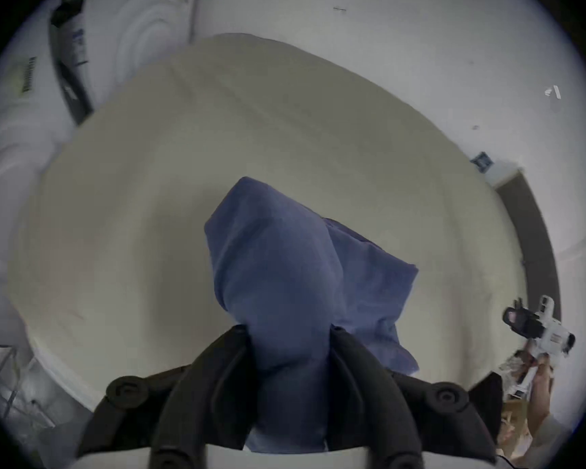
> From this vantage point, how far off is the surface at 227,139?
roughly 25.5 cm
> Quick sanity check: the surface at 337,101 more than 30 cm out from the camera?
yes
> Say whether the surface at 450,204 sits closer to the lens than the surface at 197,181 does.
no
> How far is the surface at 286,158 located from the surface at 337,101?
roughly 29.3 cm
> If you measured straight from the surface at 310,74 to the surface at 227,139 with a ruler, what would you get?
roughly 42.1 cm
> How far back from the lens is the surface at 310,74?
roughly 45.0 cm
